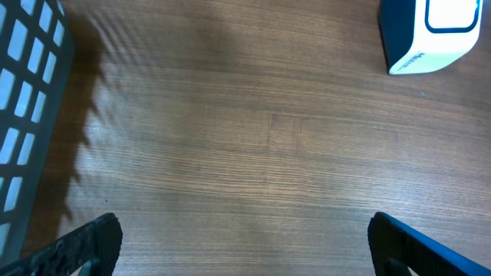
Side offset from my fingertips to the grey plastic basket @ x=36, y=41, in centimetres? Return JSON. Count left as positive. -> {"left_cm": 16.5}
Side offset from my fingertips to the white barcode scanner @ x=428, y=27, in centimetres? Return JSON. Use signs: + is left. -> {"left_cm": -20.3}
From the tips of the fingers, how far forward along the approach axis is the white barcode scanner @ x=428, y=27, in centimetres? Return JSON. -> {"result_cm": 23.2}
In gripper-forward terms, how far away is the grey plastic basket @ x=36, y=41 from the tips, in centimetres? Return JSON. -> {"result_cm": 13.7}
